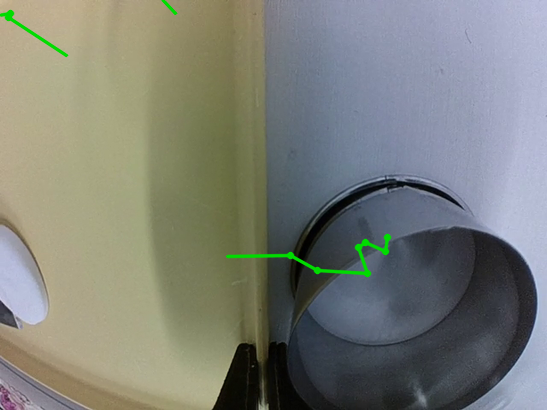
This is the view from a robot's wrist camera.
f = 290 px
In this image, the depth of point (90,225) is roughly 9.1 cm.
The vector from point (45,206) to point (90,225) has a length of 2.5 cm.
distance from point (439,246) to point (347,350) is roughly 4.5 cm
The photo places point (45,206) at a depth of 9.3 cm.
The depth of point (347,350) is 8.6 cm.
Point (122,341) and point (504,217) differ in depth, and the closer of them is point (504,217).
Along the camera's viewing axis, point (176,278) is 9.0 cm out.
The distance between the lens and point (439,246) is 7.1 cm.
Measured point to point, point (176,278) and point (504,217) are 10.5 cm apart.
